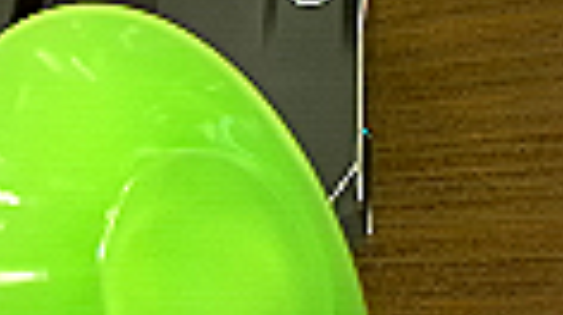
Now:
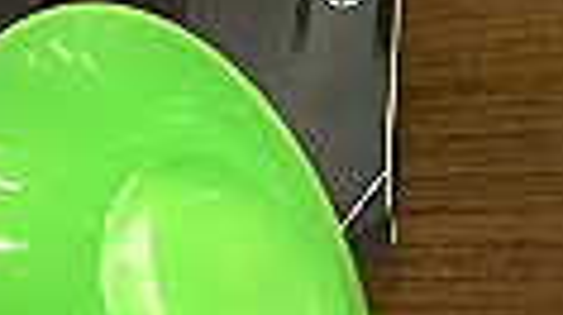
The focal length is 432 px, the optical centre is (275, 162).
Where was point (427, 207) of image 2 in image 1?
[407, 200]
